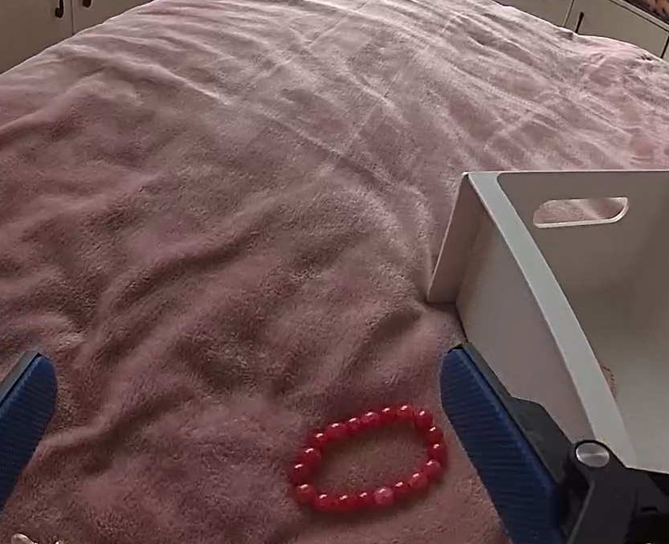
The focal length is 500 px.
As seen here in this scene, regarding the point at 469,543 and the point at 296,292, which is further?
the point at 296,292

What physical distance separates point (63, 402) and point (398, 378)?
0.17 meters

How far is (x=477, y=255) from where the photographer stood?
263 millimetres

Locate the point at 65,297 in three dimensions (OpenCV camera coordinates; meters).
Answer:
(-0.146, 0.017, 0.243)

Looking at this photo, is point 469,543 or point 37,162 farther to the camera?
point 37,162

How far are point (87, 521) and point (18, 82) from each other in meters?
0.38

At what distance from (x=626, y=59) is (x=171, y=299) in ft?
2.35

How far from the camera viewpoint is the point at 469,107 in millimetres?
452

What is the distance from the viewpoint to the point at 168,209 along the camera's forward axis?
0.981ft

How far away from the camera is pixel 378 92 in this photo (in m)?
0.45

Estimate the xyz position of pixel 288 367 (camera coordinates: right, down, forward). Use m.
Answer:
(-0.023, 0.050, 0.253)

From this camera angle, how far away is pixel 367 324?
27.5 cm

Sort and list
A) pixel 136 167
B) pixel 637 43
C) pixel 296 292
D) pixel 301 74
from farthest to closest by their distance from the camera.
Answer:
pixel 637 43
pixel 301 74
pixel 136 167
pixel 296 292

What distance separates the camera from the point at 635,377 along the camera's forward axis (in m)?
0.28

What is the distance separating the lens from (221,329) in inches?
10.06

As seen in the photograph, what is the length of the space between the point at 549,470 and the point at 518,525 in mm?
15

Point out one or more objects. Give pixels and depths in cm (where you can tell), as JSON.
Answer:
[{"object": "white bin", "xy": [515, 255], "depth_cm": 20.5}, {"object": "red bead bracelet", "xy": [300, 468]}]

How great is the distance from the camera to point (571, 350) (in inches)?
6.75
